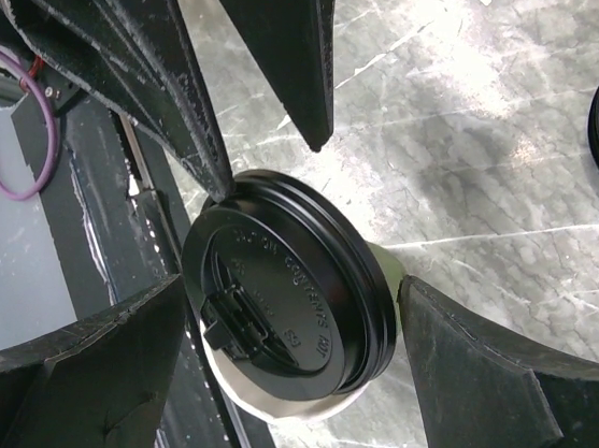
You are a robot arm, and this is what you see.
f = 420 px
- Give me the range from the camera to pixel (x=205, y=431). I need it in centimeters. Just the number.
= 32.2
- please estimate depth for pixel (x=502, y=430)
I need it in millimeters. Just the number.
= 69
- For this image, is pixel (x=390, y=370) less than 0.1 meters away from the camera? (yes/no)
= No
